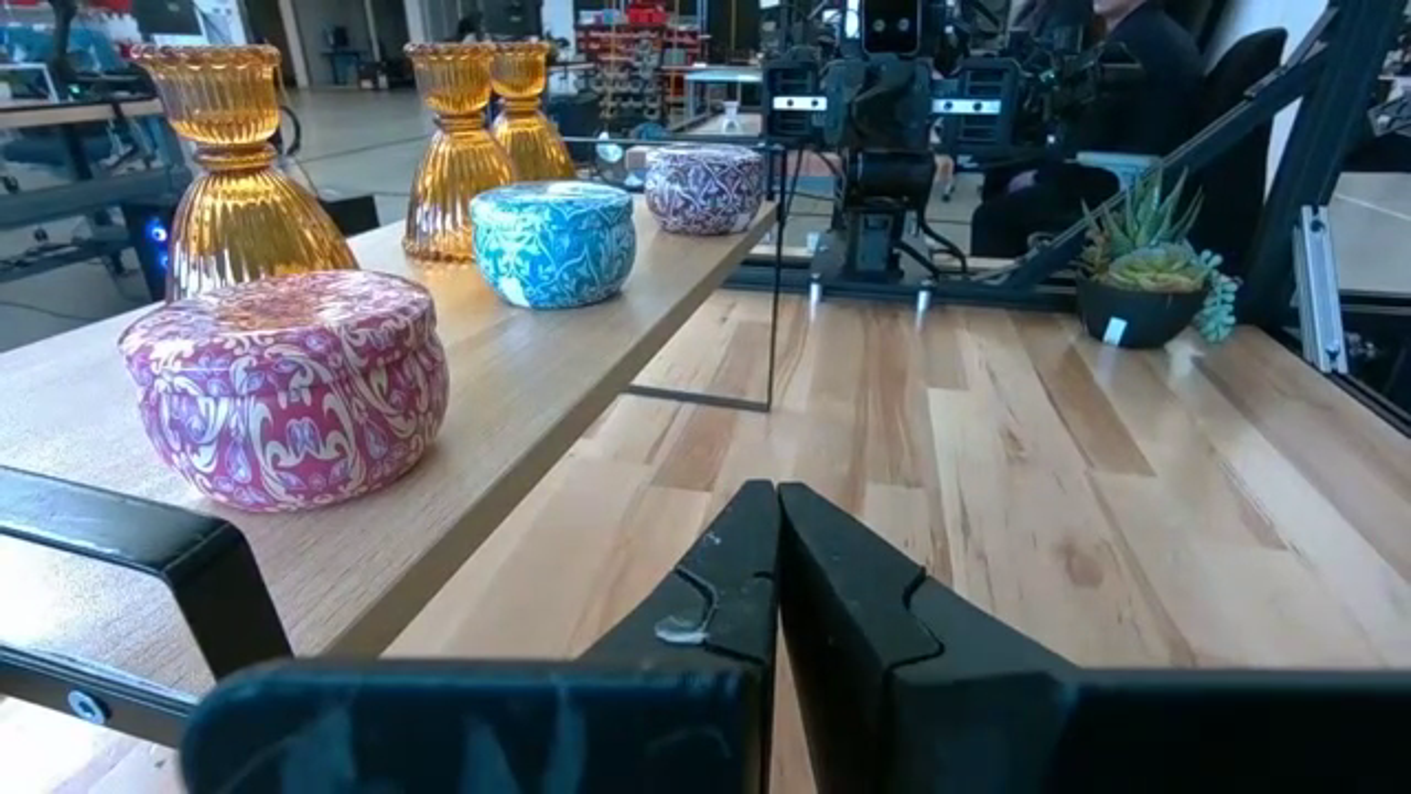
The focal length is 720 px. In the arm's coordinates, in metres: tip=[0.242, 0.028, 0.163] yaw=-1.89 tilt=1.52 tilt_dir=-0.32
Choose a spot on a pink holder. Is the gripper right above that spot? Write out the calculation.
Pink holder: pixel (289, 387)
Spot straight below the gripper: below the picture
Offset right in the picture ≈ -0.094 m
Offset up in the picture ≈ 0.037 m
Picture right, in the arm's axes = (cos(yaw), sin(yaw)) = (cos(-1.89), sin(-1.89)) = (-0.314, -0.949)
Picture up, in the arm's axes = (-sin(yaw), cos(yaw)) = (0.949, -0.314)
Move = offset right × picture right + offset up × picture up = -0.094 × (-0.314, -0.949) + 0.037 × (0.949, -0.314) = (0.065, 0.078) m
Goal = tip + move = (0.242, 0.028) + (0.065, 0.078) = (0.307, 0.106) m
Distance to move = √(0.065² + 0.078²) = 0.102 m
Lined up (within 0.02 m)? 0.102 ≥ 0.02, so no
